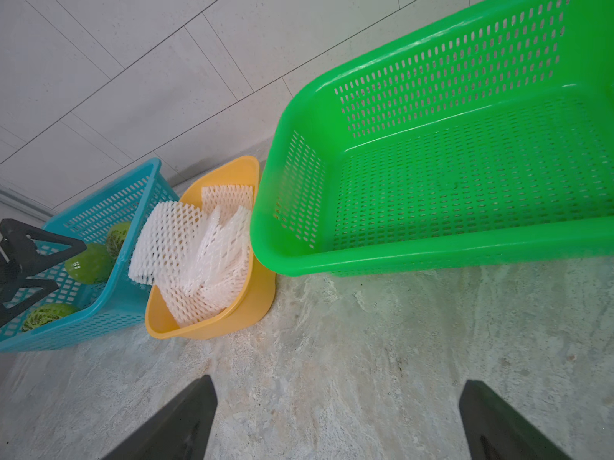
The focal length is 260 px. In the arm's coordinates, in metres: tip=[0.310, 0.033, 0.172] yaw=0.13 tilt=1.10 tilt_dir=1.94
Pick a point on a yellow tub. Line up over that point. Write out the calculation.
Yellow tub: at (244, 313)
Where the gripper would land: (417, 413)
Offset right in the image ≈ -0.170 m
Offset up in the image ≈ 0.089 m
Image right, in the arm's axes = (cos(yaw), sin(yaw)) = (cos(0.13), sin(0.13)) = (0.992, 0.130)
Image up, in the arm's axes = (-sin(yaw), cos(yaw)) = (-0.130, 0.992)
Move = offset right * image right + offset up * image up = -0.170 * (0.992, 0.130) + 0.089 * (-0.130, 0.992) = (-0.180, 0.066) m
New position = tip + move = (0.310, 0.033) + (-0.180, 0.066) = (0.130, 0.099) m
Length of the move = sqrt((-0.180)^2 + 0.066^2) = 0.192 m
Lined up before moving (within 0.02 m)? 0.192 >= 0.02, so no
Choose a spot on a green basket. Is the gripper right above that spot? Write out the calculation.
Green basket: at (515, 136)
Where the gripper would land: (417, 413)
Offset right in the image ≈ 0.149 m
Offset up in the image ≈ 0.245 m
Image right, in the arm's axes = (cos(yaw), sin(yaw)) = (cos(0.13), sin(0.13)) = (0.992, 0.130)
Image up, in the arm's axes = (-sin(yaw), cos(yaw)) = (-0.130, 0.992)
Move = offset right * image right + offset up * image up = 0.149 * (0.992, 0.130) + 0.245 * (-0.130, 0.992) = (0.116, 0.262) m
New position = tip + move = (0.310, 0.033) + (0.116, 0.262) = (0.426, 0.295) m
Length of the move = sqrt(0.116^2 + 0.262^2) = 0.287 m
Lined up (within 0.02 m)? 0.287 >= 0.02, so no
